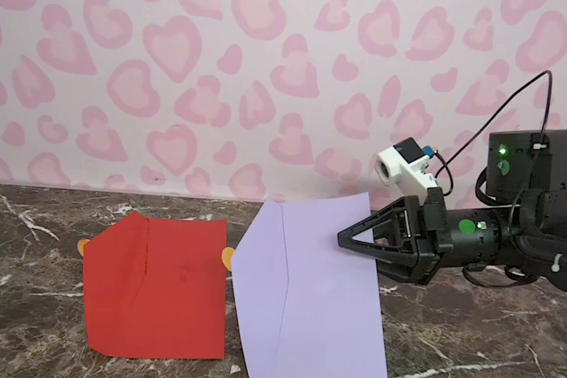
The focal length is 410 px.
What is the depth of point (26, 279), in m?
0.437
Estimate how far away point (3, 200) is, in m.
0.537
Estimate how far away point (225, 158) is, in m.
0.604
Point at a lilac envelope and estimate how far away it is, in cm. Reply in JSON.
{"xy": [306, 286], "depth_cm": 41.2}
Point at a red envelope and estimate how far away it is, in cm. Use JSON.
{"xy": [152, 271], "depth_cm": 46.4}
